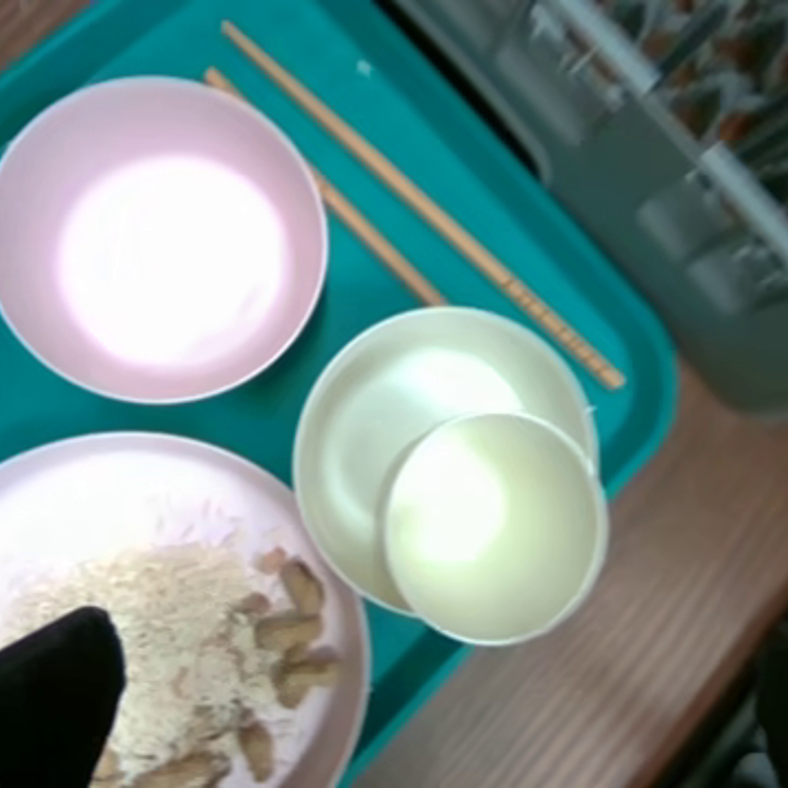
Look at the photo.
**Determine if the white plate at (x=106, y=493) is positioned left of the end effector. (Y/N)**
Y

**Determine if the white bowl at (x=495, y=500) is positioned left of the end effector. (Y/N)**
N

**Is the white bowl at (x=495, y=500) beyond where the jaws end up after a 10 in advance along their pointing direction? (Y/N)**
N

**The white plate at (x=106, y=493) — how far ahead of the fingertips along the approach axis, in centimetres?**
Approx. 16.7 cm.

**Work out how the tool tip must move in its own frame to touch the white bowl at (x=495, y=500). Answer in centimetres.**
Right by 2.4 cm, down by 10.6 cm and forward by 18.9 cm.

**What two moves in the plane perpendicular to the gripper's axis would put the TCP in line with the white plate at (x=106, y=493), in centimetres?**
Left by 13.4 cm and down by 8.8 cm.

